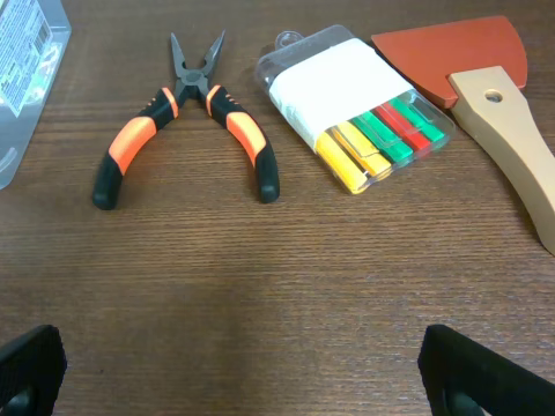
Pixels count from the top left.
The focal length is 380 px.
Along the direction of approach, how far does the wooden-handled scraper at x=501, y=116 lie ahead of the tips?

Still 154 mm.

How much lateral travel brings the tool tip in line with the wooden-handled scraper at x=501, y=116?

Looks like 157 mm right.

